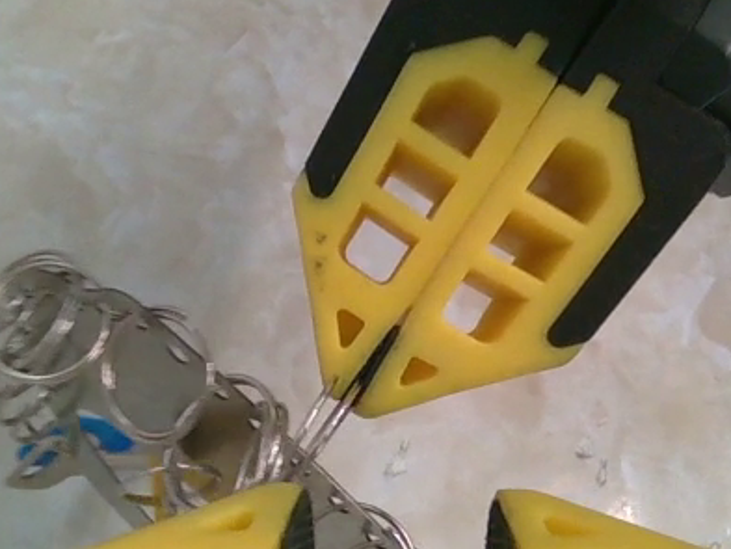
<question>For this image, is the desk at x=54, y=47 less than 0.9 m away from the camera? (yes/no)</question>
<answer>yes</answer>
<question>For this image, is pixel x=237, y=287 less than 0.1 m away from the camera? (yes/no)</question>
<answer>no</answer>
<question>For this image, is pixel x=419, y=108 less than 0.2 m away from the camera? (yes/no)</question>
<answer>yes</answer>
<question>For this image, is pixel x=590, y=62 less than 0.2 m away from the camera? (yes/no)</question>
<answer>yes</answer>
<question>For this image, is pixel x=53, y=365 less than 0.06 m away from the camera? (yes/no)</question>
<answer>no</answer>
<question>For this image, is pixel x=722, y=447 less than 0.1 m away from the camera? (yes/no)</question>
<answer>no</answer>
